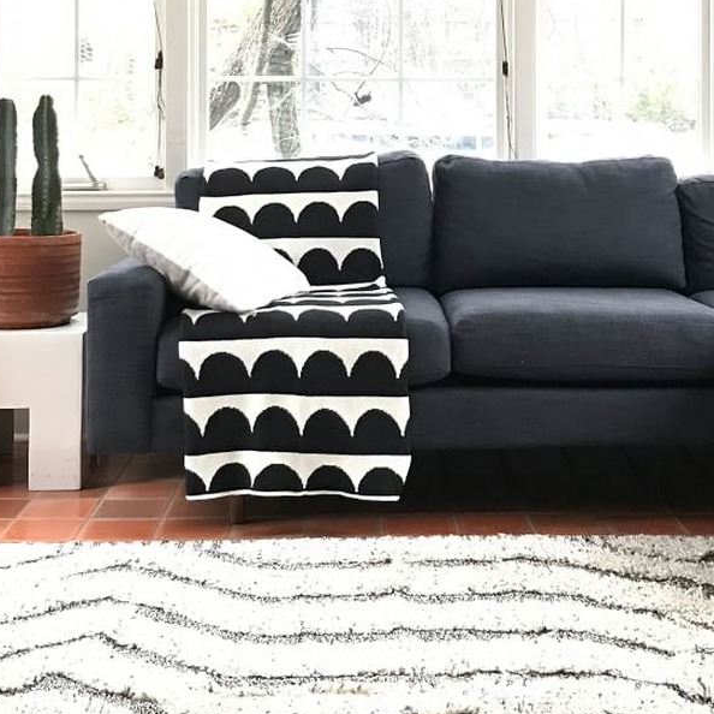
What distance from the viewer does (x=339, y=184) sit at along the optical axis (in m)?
3.39

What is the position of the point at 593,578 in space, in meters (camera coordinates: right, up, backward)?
(0.49, -0.46, -2.34)

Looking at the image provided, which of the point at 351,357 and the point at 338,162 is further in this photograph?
the point at 338,162

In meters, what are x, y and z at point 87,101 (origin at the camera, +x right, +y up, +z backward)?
(-0.93, 0.89, -3.89)

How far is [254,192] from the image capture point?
338 centimetres

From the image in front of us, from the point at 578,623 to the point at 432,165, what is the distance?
2120mm

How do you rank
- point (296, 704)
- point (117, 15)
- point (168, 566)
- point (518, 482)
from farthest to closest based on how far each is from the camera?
point (117, 15) > point (518, 482) > point (168, 566) > point (296, 704)

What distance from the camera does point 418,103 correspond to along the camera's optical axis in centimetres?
394

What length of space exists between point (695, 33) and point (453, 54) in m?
0.87

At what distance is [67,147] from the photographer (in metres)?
3.89

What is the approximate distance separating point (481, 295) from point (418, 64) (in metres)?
1.17

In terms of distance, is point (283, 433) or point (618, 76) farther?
point (618, 76)

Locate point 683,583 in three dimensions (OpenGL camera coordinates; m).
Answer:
(0.68, -0.47, -2.31)

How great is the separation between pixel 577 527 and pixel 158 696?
4.31 ft

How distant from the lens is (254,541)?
2656 millimetres

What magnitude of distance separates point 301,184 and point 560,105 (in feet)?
3.65

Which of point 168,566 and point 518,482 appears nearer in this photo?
point 168,566

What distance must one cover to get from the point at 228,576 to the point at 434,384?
0.77 meters

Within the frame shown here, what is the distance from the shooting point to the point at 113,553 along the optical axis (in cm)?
254

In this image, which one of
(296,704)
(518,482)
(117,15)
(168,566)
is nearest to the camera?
(296,704)

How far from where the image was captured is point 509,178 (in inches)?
137

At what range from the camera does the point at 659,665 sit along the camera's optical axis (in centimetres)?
190

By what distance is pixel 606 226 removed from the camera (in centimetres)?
341
